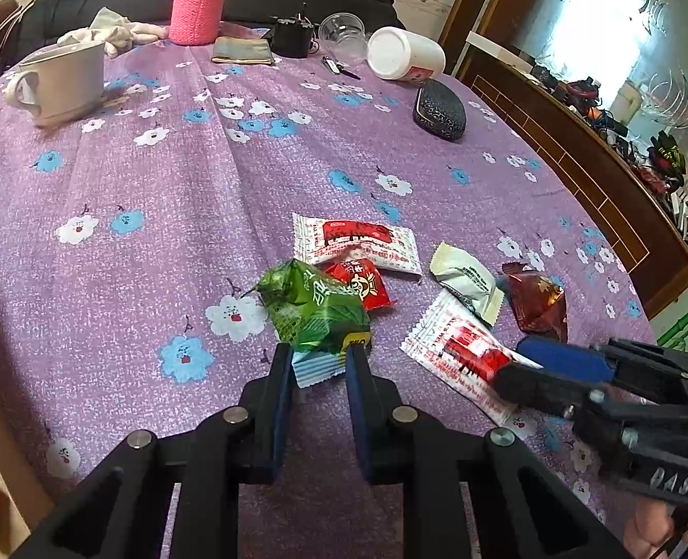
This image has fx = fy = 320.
| distance from camera to point (498,151) | 360 mm. |
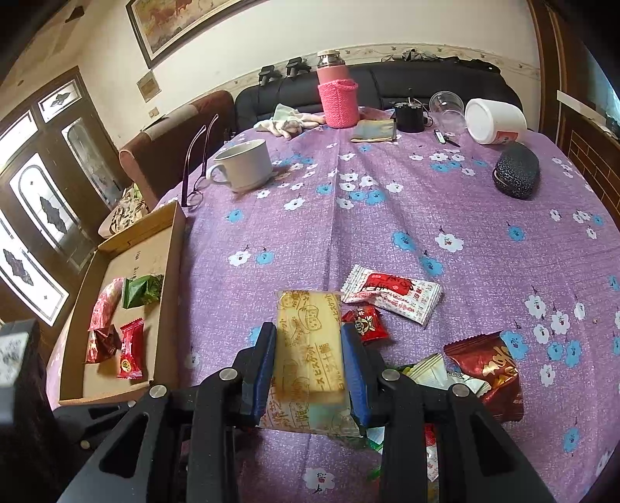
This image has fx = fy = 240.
| distance from camera to point (247,89) | 1308 mm. |
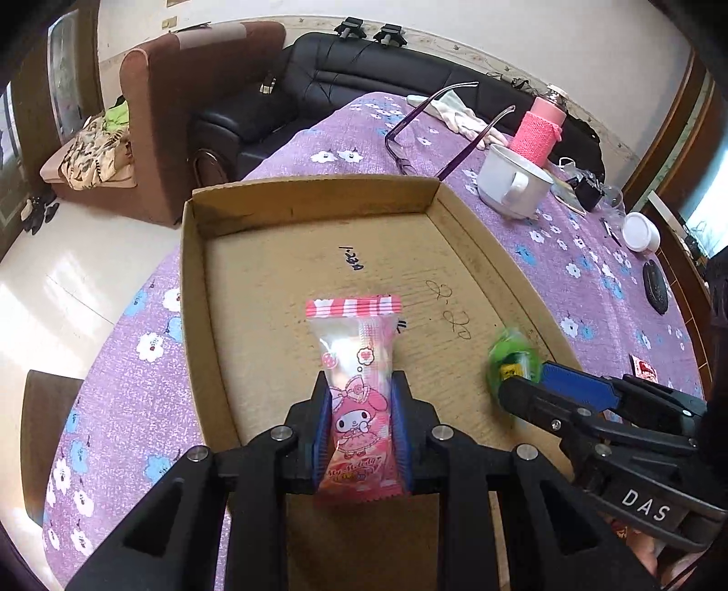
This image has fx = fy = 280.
| distance from camera to point (434,87) | 1002 mm. |
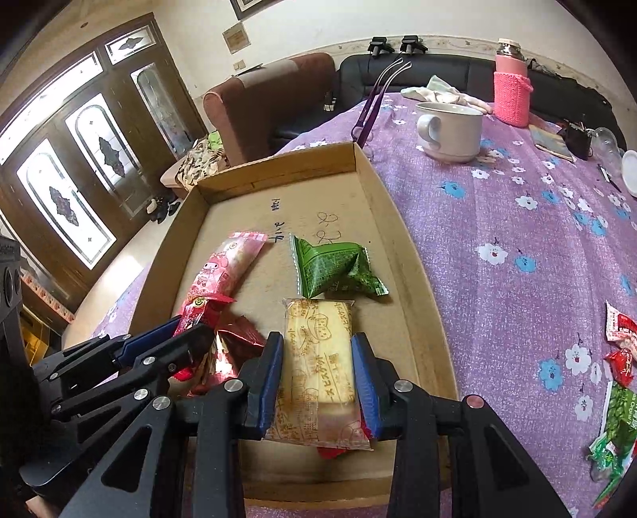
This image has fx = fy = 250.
| distance from camera to point (460,148) | 214 mm. |
